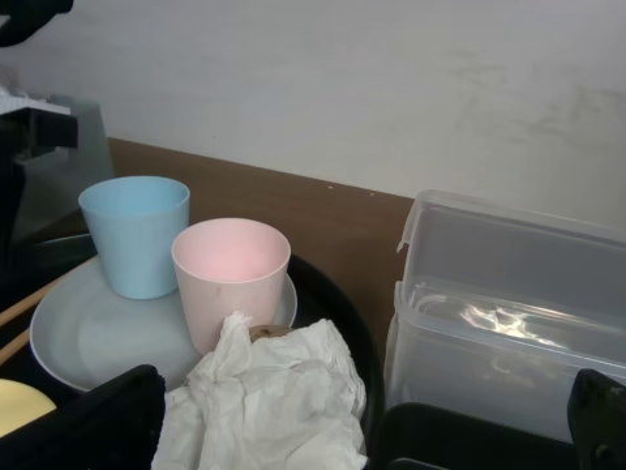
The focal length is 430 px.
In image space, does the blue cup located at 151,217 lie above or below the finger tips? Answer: The blue cup located at 151,217 appears above the finger tips in the camera image.
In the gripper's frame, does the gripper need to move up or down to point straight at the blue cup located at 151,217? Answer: In gripper coordinates, pointing straight at the blue cup located at 151,217 requires the gripper to move down.
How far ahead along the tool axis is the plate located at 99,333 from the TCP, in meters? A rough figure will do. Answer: Estimated 0.18 meters.
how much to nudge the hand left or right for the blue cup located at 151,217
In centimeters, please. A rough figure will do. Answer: For the blue cup located at 151,217: 16 centimeters to the left.
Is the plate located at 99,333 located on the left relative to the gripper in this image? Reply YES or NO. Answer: YES
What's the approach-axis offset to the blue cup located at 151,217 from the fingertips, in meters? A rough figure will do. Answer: 0.21 meters more.
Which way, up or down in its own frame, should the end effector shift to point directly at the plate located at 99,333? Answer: For pointing at the plate located at 99,333, the required vertical shift in the gripper's frame is down.
